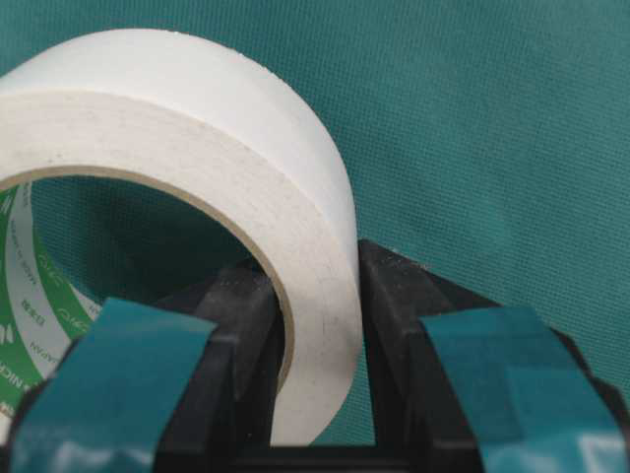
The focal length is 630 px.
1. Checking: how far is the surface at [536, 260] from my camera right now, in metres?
about 0.189 m
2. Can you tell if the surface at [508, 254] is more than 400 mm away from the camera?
no
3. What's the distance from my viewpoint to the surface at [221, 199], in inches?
about 4.4 in
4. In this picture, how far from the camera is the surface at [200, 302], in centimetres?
about 10.4 cm
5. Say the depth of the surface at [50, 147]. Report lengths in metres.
about 0.106 m
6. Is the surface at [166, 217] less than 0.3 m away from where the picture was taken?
yes
